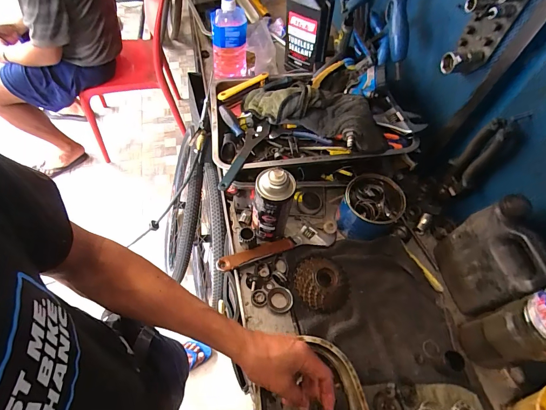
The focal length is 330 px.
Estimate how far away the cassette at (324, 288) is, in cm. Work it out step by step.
Endpoints: (321, 255), (321, 313)
Actual size ≈ 10.2 cm
Size in the image = 313 - 255 = 58 px
Distance = focal length * actual size / size in the image = 330 * 10.2 / 58 = 58.0 cm
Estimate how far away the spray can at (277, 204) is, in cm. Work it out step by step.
Endpoints: (281, 167), (260, 240)
Actual size ≈ 13.2 cm
Size in the image = sqrt((281 - 260)^2 + (240 - 167)^2) = 76 px
Distance = focal length * actual size / size in the image = 330 * 13.2 / 76 = 57.3 cm
